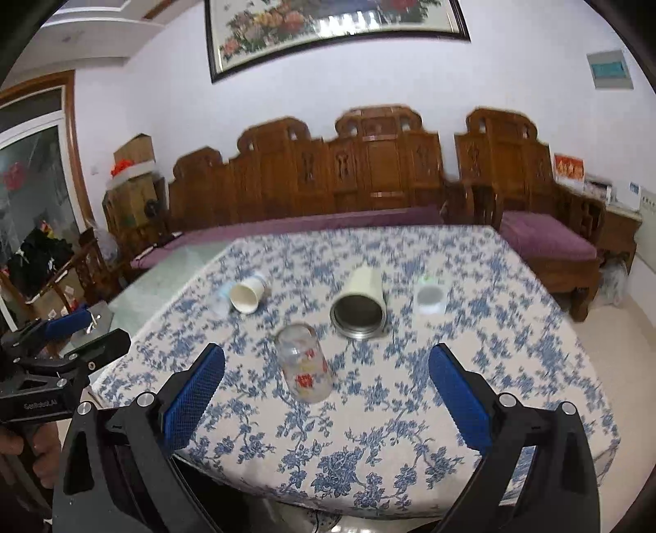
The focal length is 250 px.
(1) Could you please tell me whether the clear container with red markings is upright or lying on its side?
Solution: Lying on its side
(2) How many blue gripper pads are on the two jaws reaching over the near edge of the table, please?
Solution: Two
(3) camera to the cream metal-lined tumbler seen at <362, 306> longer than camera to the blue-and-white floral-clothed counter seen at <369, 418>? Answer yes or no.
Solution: Yes
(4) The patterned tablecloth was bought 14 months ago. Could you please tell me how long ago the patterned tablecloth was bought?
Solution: 14 months ago
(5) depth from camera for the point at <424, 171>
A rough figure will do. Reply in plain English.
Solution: In this image, the depth of the point at <424, 171> is roughly 131 cm.
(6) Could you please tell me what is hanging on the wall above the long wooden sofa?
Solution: A framed picture of flowers is hanging on the wall above the long wooden sofa.
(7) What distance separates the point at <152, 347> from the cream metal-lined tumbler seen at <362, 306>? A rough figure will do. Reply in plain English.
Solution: The actual distance between the point at <152, 347> and the cream metal-lined tumbler seen at <362, 306> is close to 47 cm.
